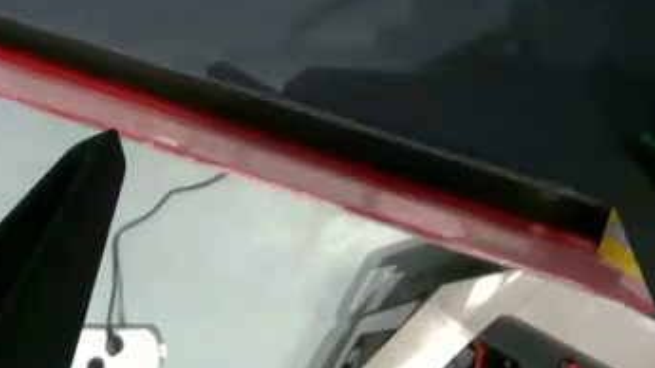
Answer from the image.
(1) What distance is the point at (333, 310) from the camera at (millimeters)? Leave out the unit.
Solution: 1166
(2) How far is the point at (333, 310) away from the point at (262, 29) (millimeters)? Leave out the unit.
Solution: 1038
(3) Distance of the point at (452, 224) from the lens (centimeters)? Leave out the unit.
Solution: 17.6
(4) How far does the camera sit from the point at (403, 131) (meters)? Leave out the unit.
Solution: 0.168
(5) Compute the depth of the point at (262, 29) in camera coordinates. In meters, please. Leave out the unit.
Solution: 0.167
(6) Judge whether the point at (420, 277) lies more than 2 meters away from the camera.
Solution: no
